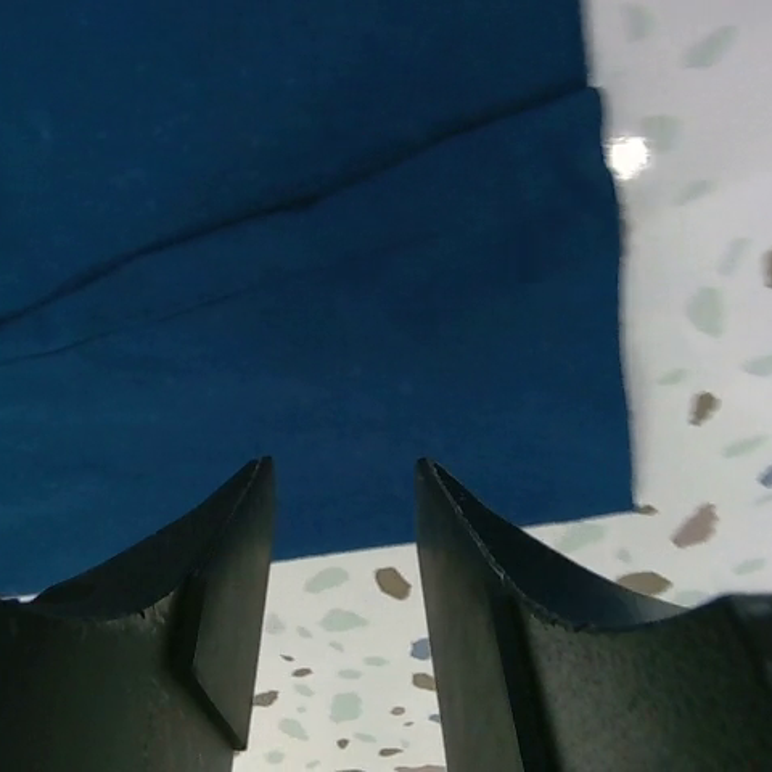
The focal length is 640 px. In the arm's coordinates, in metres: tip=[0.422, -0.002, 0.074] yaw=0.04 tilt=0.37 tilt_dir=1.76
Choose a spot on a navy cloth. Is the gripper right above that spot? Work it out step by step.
Navy cloth: at (365, 192)
Where the gripper would land: (355, 360)
Gap right in the picture ≈ 0.002 m
Gap up in the picture ≈ 0.053 m
Picture right, in the arm's axes = (cos(yaw), sin(yaw)) = (cos(0.04), sin(0.04)) = (0.999, 0.040)
Picture up, in the arm's axes = (-sin(yaw), cos(yaw)) = (-0.040, 0.999)
Move = gap right × picture right + gap up × picture up = 0.002 × (0.999, 0.040) + 0.053 × (-0.040, 0.999) = (0.000, 0.053) m
Target = tip + move = (0.422, -0.002) + (0.000, 0.053) = (0.422, 0.051) m
Length of the move = √(0.000² + 0.053²) = 0.053 m
Lined up (within 0.02 m)? 0.053 ≥ 0.02, so no
